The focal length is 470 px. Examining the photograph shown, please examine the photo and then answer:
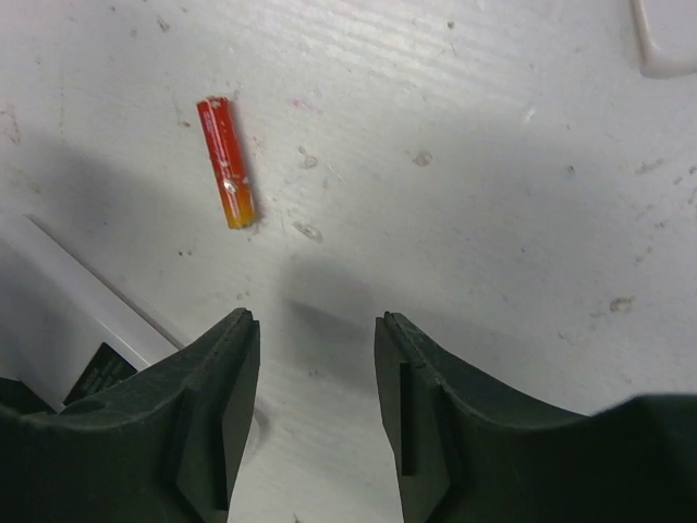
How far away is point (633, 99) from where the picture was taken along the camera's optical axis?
137mm

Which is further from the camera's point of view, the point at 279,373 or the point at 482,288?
the point at 279,373

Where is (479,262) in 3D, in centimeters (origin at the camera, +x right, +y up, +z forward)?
(4.3, 0.0, 15.7)

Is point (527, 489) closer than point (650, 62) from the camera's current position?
Yes

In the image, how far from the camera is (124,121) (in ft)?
0.54

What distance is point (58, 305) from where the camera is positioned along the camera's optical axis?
6.70 inches

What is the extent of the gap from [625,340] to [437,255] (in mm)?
66

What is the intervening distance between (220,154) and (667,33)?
132 millimetres

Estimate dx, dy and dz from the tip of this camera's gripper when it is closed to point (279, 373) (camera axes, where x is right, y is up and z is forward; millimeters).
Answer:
(-16, -25, 31)

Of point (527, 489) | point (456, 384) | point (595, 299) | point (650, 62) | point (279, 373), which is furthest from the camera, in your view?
point (279, 373)

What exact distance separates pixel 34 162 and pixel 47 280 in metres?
0.04

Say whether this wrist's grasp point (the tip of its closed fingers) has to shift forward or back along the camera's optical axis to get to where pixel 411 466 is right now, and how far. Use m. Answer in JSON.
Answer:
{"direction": "back", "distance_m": 0.050}

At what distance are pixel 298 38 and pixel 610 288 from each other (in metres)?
0.13

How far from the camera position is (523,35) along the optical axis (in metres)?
0.14

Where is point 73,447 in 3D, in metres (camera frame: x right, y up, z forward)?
(-0.026, -0.018, 0.043)

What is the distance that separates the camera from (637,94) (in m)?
0.14

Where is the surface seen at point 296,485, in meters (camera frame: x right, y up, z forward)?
(-0.021, -0.092, 0.193)

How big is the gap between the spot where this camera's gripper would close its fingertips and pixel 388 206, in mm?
44

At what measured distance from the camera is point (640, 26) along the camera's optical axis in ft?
0.43

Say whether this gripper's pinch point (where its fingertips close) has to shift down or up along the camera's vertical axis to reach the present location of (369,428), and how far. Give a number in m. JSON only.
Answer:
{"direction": "down", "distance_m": 0.045}

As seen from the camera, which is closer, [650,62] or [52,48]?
[650,62]

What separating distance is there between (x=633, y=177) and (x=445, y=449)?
0.11 meters

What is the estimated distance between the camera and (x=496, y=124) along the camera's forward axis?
0.14 metres

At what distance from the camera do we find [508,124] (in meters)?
0.14

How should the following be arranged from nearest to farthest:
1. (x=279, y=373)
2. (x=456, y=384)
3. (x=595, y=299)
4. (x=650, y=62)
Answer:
1. (x=456, y=384)
2. (x=650, y=62)
3. (x=595, y=299)
4. (x=279, y=373)

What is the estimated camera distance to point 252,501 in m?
0.20

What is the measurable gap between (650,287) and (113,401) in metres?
0.15
